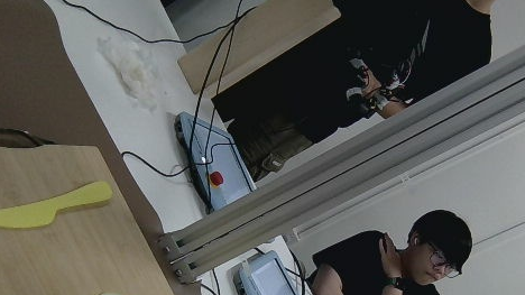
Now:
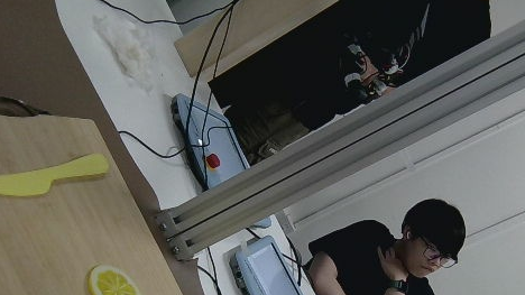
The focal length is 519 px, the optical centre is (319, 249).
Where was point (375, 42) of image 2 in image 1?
[375, 58]
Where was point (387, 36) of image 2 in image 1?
[388, 52]
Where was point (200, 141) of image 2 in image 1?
[203, 159]
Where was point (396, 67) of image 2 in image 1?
[398, 83]
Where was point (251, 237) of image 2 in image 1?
[255, 252]
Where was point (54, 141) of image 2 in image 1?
[58, 171]
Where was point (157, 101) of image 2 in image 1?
[161, 120]
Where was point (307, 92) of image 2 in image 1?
[310, 106]
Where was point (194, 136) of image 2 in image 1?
[197, 154]
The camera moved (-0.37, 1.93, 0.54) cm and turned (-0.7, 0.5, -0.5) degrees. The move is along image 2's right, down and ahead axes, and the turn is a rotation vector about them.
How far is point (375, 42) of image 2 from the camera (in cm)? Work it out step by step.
Match in image 1: (375, 58)
Lens distortion: small
Corrected for the turn = (375, 58) rotated by (0.7, -0.5, 0.5) degrees = (372, 51)
Parallax in y = 51 - 42 = 9 px, too small to triangulate
Depth by eye ≈ 123.2 cm
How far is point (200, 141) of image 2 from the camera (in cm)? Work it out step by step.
Match in image 1: (203, 159)
Lens distortion: small
Corrected for the turn = (203, 159) rotated by (0.7, -0.5, 0.5) degrees = (199, 151)
Parallax in y = 151 - 141 = 10 px
Pixels from centre = 151 - 249 = -98 px
Depth = (focal length * move down - pixels from centre * move ahead) / parallax = (519 * 1.93 - (-98) * 0.54) / 10 = (1001.67 - (-52.92)) / 10 = 1054.59 / 10 = 105.5 cm
